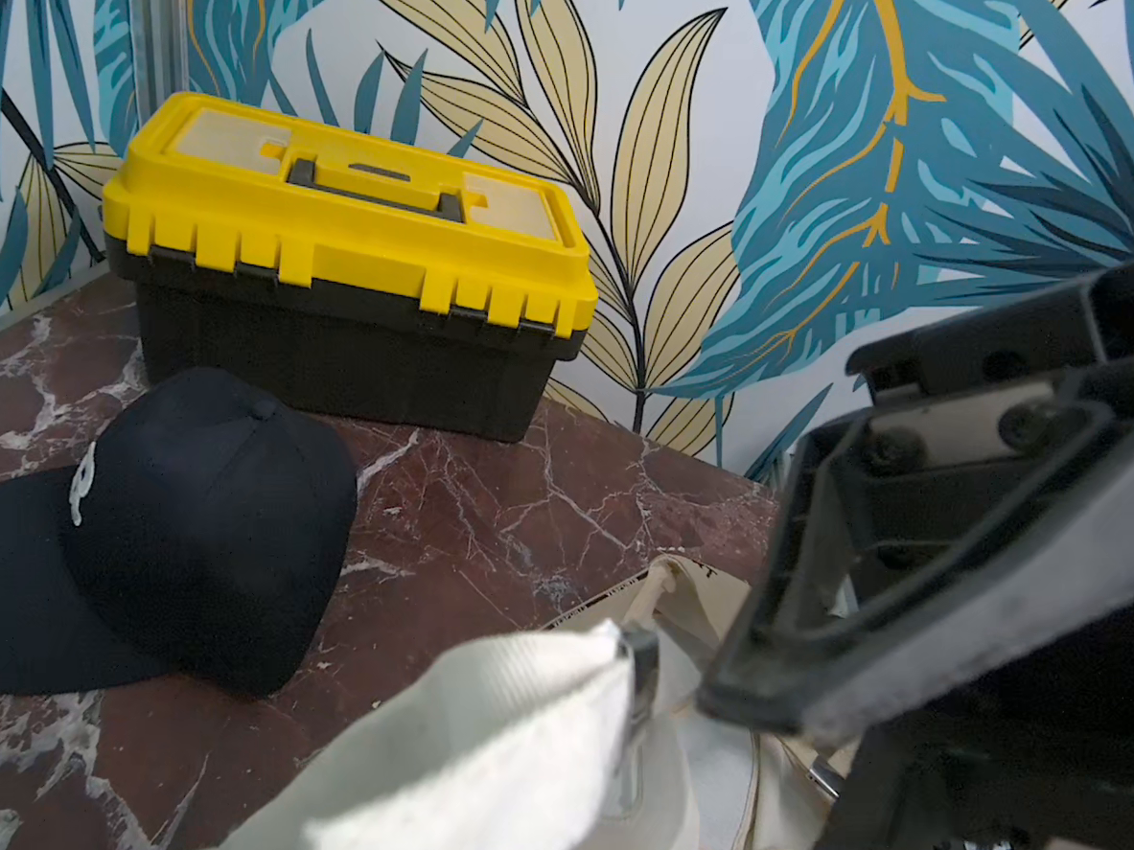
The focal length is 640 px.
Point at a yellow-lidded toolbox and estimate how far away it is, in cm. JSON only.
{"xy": [372, 271], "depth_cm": 46.5}
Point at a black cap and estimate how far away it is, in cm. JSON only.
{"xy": [154, 559], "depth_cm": 34.0}
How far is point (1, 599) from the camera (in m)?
0.355
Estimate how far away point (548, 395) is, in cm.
74.4
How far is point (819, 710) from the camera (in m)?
0.071
